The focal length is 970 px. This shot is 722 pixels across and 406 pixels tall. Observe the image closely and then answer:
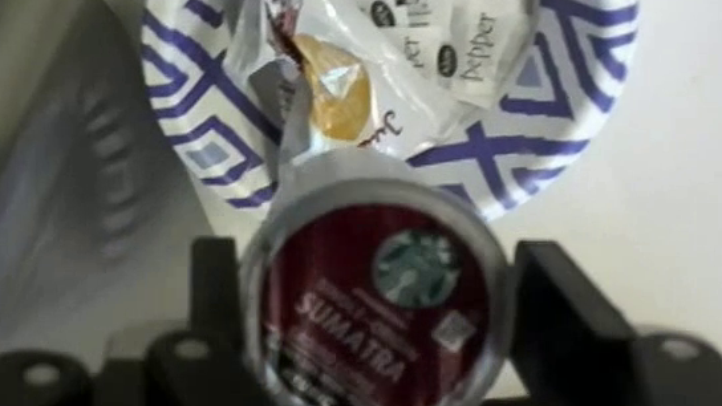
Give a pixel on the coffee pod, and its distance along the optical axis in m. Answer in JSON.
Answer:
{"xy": [373, 317], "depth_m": 0.168}

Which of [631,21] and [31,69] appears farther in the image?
[631,21]

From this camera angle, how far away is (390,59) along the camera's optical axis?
331mm

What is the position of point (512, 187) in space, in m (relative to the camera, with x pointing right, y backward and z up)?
(0.049, -0.336, 0.005)

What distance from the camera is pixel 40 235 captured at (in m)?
0.260

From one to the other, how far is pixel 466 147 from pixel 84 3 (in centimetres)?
14.0

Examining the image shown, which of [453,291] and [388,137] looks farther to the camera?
[388,137]

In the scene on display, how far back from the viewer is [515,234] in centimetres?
39.6

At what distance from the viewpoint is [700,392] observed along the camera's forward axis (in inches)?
4.81

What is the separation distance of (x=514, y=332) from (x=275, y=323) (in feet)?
0.131

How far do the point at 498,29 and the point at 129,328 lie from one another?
16.4 centimetres

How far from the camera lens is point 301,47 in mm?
300

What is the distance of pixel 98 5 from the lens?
0.323 meters

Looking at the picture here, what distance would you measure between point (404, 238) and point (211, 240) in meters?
0.032

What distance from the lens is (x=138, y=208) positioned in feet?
1.107

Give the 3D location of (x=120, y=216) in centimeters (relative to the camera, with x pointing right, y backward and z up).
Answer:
(-8.2, -32.6, -0.5)

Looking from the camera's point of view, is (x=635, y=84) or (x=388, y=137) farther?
(x=635, y=84)

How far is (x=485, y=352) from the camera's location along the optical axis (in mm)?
171
